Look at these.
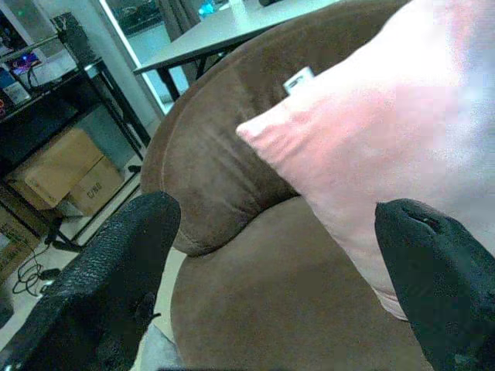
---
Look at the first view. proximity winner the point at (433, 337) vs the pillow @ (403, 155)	the point at (433, 337)
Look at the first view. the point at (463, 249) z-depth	68 mm
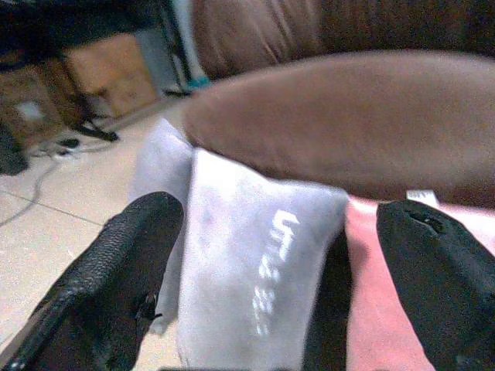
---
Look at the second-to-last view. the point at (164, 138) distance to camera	682 mm
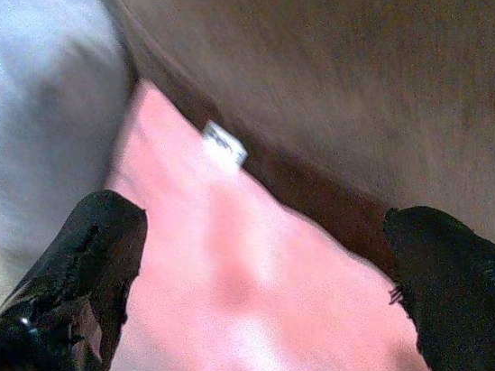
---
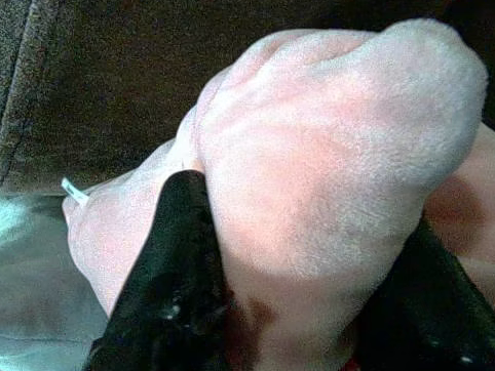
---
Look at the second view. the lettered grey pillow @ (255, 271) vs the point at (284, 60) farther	the point at (284, 60)
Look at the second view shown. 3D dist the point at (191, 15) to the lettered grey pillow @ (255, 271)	641 mm
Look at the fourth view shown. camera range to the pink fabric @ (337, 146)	57 mm
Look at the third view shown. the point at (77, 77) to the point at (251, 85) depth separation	60 mm
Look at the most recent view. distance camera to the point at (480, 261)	87 mm
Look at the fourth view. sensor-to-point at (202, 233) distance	70 mm
